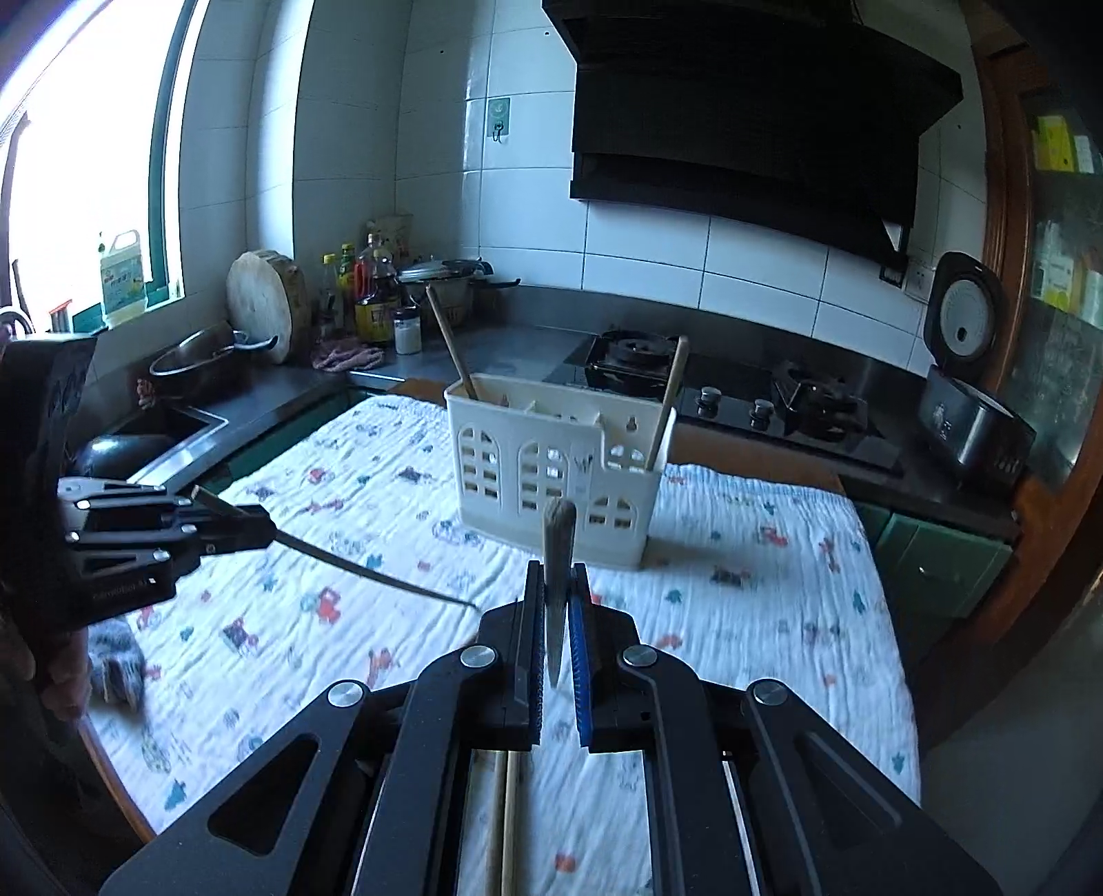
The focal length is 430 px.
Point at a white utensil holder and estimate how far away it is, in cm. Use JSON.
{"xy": [534, 443], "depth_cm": 34.1}
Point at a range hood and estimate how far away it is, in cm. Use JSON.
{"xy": [691, 131], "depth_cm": 71.9}
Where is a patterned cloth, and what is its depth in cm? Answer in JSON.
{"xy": [756, 579], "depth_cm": 37.4}
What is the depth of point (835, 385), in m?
0.817
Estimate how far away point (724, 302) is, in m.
1.002
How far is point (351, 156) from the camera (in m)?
0.881
